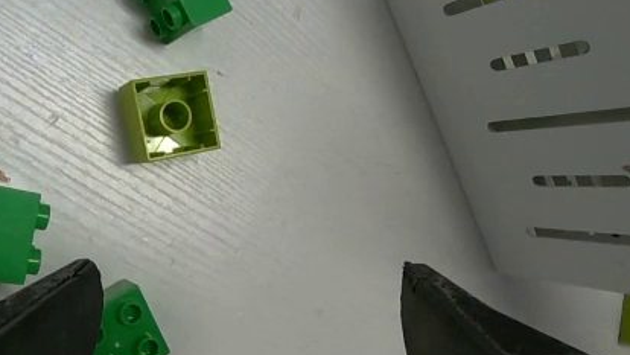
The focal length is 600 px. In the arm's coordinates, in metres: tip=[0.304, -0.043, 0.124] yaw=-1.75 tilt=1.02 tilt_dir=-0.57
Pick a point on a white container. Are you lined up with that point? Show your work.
White container: at (583, 28)
Going straight down, the gripper lands at: (114, 253)
Offset right in the picture ≈ 0.153 m
Offset up in the picture ≈ 0.090 m
Picture right, in the arm's axes = (cos(yaw), sin(yaw)) = (cos(-1.75), sin(-1.75)) = (-0.178, -0.984)
Picture up, in the arm's axes = (-sin(yaw), cos(yaw)) = (0.984, -0.178)
Move = offset right × picture right + offset up × picture up = 0.153 × (-0.178, -0.984) + 0.090 × (0.984, -0.178) = (0.061, -0.167) m
Target = tip + move = (0.304, -0.043) + (0.061, -0.167) = (0.365, -0.210) m
Length of the move = √(0.061² + (-0.167)²) = 0.178 m
Lined up (within 0.02 m)? 0.178 ≥ 0.02, so no
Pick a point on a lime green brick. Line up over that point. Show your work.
Lime green brick: at (168, 110)
Going straight down, the gripper lands at: (114, 253)
Offset right in the picture ≈ 0.018 m
Offset up in the picture ≈ 0.059 m
Picture right, in the arm's axes = (cos(yaw), sin(yaw)) = (cos(-1.75), sin(-1.75)) = (-0.178, -0.984)
Picture up, in the arm's axes = (-sin(yaw), cos(yaw)) = (0.984, -0.178)
Move = offset right × picture right + offset up × picture up = 0.018 × (-0.178, -0.984) + 0.059 × (0.984, -0.178) = (0.055, -0.028) m
Target = tip + move = (0.304, -0.043) + (0.055, -0.028) = (0.359, -0.071) m
Length of the move = √(0.055² + (-0.028)²) = 0.062 m
Lined up already (within 0.02 m)? 0.062 ≥ 0.02, so no
